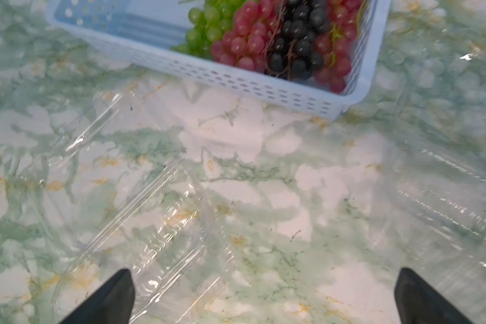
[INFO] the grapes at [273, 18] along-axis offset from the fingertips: 26.7 cm.
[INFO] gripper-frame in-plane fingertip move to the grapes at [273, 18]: 1.6 cm to the right, 5.6 cm up.
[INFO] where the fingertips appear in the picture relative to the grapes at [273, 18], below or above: Below.
